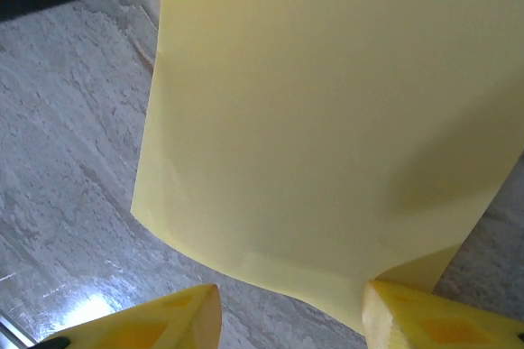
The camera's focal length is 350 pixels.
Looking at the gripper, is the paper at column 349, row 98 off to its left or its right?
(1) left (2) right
2
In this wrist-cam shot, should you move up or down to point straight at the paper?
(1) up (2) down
1
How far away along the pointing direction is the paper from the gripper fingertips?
1.2 centimetres.
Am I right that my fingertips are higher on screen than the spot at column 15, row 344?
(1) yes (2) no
1
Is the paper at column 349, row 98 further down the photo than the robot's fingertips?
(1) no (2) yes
1
